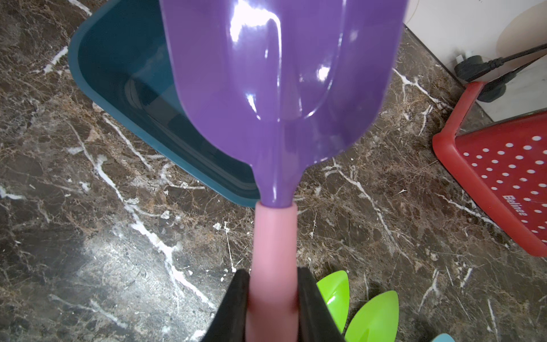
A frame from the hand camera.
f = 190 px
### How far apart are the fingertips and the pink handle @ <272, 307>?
23 millimeters

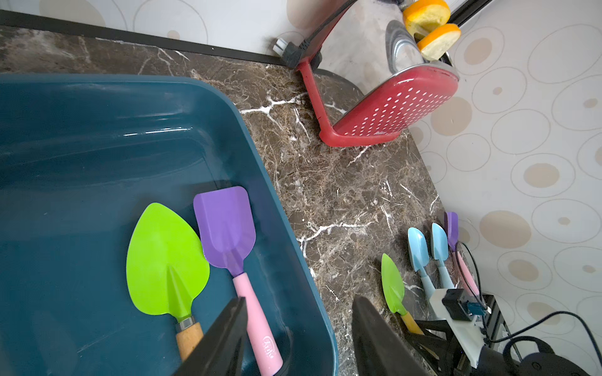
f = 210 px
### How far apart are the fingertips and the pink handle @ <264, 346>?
175 millimeters

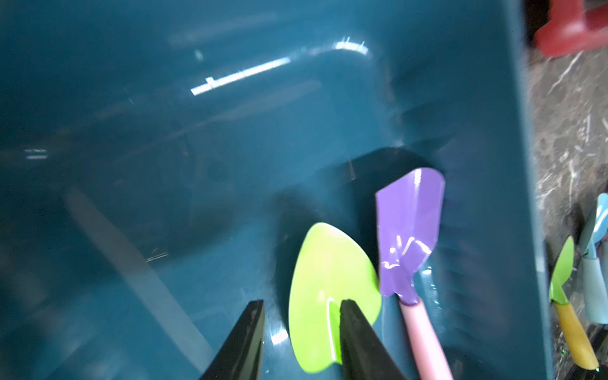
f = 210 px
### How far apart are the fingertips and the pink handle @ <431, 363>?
153 millimeters

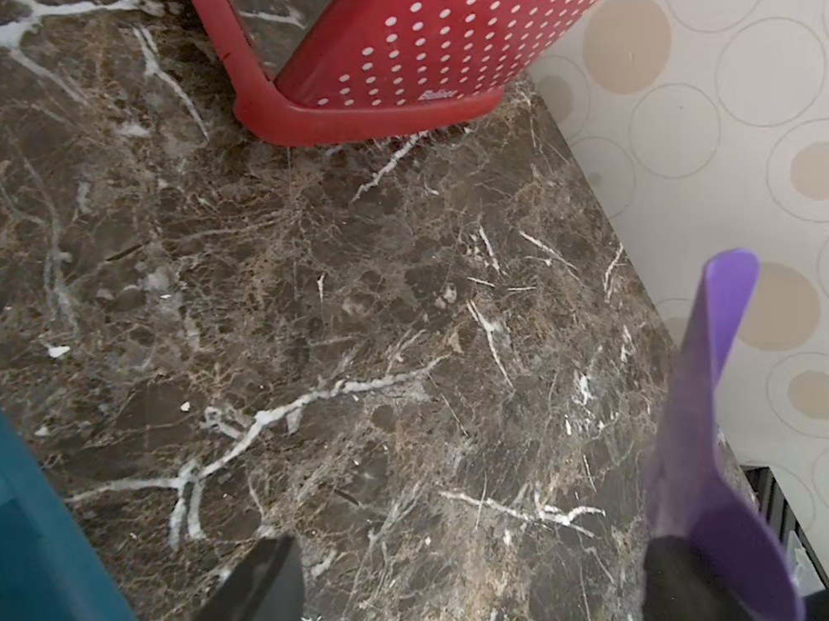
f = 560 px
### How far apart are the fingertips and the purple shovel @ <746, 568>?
43 millimeters

